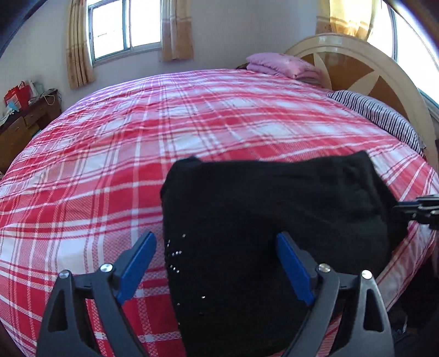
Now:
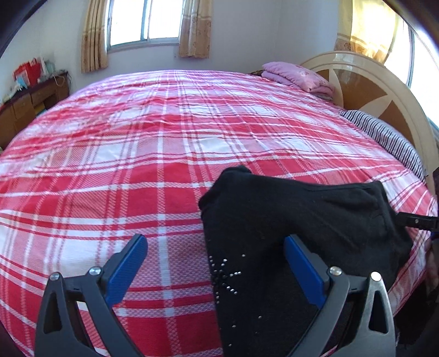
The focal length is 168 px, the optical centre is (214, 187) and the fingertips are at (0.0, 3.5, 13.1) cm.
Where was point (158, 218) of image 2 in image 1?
[132, 213]
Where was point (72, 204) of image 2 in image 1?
[66, 210]
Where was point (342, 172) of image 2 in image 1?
[322, 151]
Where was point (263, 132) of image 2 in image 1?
[239, 123]
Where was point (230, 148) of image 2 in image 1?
[202, 143]
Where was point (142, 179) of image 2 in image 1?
[120, 181]
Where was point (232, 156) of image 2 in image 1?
[203, 150]
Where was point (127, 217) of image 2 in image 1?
[108, 215]
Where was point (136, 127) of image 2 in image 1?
[118, 136]
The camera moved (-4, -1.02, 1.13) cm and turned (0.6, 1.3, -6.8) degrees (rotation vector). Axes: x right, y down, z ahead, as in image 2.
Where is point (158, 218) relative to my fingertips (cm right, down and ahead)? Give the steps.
In image 1: (132, 213)
Lens distortion: too large to triangulate
Estimated depth ~ 14.6 cm
Right of the camera ~ -5.1 cm
Down from the camera ~ 2.9 cm
Offset = (right, down, depth) - fingertips = (-5.1, 2.9, 14.6) - (0.0, 3.5, 13.1) = (-5.1, -0.6, 1.5) cm
Would closing now pinch that exact spot? no
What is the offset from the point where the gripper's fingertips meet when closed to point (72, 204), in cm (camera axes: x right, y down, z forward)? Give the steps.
In image 1: (66, 210)
Lens distortion: too large to triangulate
Estimated depth ~ 13.6 cm
Right of the camera ~ -15.7 cm
Down from the camera ~ 1.9 cm
Offset = (right, down, depth) - fingertips = (-15.7, 1.9, 13.6) - (0.0, 3.5, 13.1) = (-15.7, -1.6, 0.5) cm
Would closing now pinch that exact spot? no
